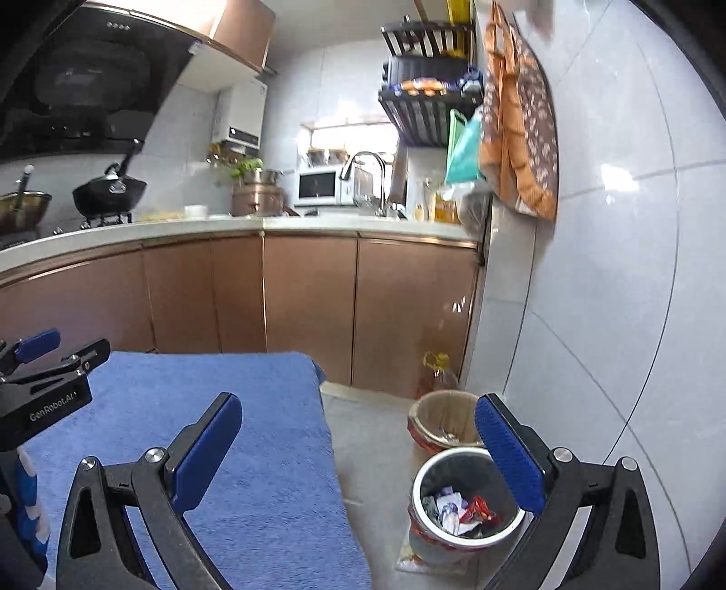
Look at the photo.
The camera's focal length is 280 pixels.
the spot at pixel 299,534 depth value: 23 centimetres
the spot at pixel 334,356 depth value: 119 centimetres
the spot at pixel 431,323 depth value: 102 centimetres
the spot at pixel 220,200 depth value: 146 centimetres
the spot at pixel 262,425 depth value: 40 centimetres
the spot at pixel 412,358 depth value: 108 centimetres
